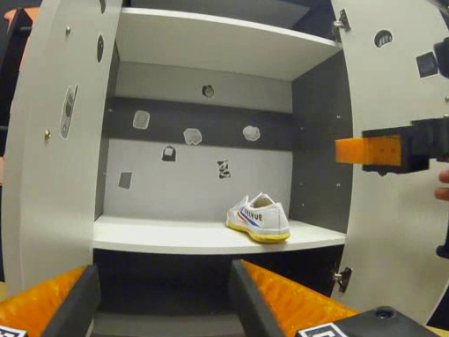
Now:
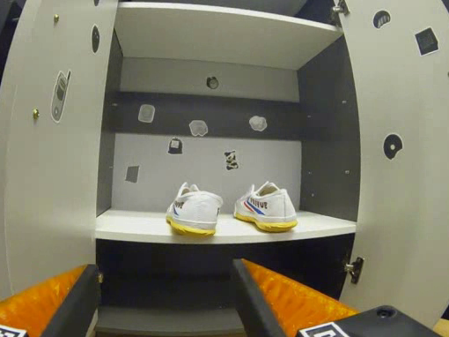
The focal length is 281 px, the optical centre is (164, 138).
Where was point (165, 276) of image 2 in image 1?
[160, 275]
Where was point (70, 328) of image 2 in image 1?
on the gripper
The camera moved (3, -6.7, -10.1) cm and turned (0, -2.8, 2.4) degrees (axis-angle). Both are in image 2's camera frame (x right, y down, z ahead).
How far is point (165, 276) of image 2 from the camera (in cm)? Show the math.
Match in image 1: (160, 275)
Lens distortion: too large to triangulate
Depth: about 70.2 cm
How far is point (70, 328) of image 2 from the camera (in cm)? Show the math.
Match in image 1: it moves with the camera, so can't triangulate
Depth: about 8.8 cm
